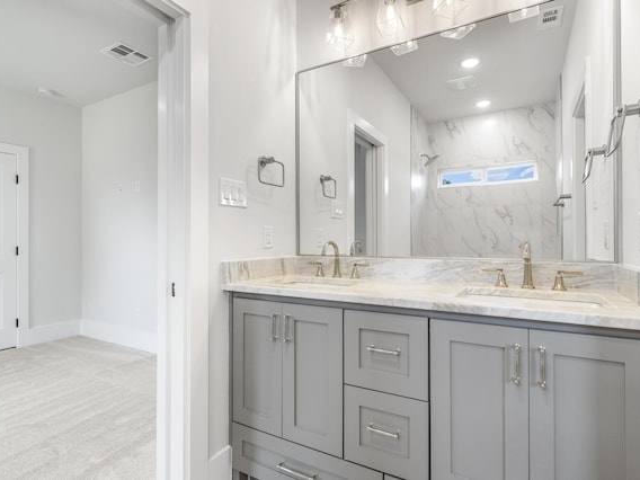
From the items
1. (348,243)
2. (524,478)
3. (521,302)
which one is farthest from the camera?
(348,243)

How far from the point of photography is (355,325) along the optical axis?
1.29 metres

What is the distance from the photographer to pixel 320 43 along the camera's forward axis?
213 cm

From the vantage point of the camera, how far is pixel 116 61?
3.09m

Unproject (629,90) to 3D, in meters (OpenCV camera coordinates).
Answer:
(1.08, -0.52, 1.16)

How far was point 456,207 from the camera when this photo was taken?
172cm

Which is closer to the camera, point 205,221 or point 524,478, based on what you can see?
point 524,478

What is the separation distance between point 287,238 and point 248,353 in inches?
29.1

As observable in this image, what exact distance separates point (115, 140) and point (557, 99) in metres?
4.04

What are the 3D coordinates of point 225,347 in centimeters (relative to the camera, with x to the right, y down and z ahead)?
(-44, 50, 161)

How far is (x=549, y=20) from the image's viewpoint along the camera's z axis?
1.50 meters

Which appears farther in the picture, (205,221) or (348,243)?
(348,243)

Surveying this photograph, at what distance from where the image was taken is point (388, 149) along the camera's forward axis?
6.40 ft

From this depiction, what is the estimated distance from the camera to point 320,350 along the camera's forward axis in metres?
1.37

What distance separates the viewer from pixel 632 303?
1.06 meters

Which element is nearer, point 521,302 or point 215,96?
point 521,302

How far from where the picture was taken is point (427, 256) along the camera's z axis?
1761 mm

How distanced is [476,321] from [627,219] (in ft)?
2.30

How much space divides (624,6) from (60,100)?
16.0 feet

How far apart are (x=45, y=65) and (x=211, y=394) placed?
11.1 ft

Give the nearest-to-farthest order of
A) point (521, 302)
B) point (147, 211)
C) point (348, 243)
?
point (521, 302) < point (348, 243) < point (147, 211)

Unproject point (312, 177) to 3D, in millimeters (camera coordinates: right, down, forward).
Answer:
(-44, -390, 2137)

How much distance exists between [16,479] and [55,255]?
2.99m
